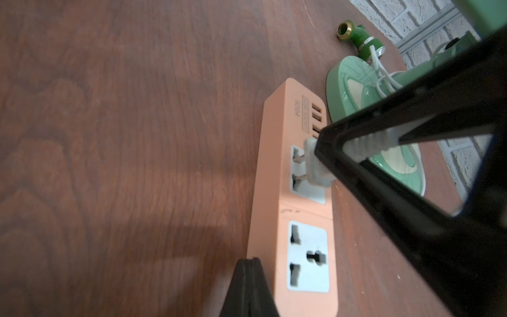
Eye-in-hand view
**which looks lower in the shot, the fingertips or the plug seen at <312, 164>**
The fingertips.

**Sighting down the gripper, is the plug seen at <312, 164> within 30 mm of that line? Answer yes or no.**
No.

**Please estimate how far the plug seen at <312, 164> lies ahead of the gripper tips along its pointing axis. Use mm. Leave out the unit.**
33

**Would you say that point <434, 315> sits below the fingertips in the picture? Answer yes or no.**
Yes.

